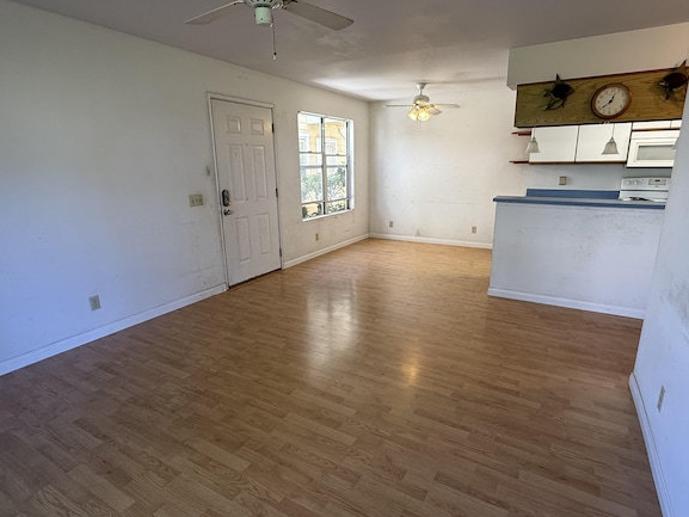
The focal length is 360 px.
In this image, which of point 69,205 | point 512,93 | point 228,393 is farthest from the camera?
point 512,93

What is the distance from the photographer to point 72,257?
2943 mm

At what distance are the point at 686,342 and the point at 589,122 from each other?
267cm

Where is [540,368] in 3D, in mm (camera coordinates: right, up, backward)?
(1409, -788, -2580)

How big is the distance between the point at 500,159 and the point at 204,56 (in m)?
4.47

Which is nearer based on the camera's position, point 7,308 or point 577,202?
point 7,308

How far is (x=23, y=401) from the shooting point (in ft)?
7.76

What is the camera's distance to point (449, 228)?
6.45 metres

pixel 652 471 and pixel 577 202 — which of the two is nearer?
pixel 652 471

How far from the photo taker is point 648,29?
2.91 metres

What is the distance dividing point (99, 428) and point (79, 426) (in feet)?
0.41

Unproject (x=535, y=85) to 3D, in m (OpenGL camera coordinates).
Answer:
(1.89, 1.71, -3.51)

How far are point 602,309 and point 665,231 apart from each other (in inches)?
68.9

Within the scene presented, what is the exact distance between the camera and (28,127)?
8.55 ft

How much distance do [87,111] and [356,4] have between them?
2225 mm

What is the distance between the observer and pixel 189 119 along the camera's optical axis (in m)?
3.64

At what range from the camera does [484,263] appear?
5284mm

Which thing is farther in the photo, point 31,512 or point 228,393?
point 228,393

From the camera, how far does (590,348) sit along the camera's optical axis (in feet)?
9.36

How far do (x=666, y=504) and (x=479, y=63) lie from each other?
4000mm

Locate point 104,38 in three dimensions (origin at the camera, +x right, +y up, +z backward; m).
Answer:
(-1.91, 1.76, -2.93)

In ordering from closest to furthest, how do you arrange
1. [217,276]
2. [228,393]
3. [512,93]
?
[228,393]
[217,276]
[512,93]

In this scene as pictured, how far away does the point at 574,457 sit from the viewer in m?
1.79
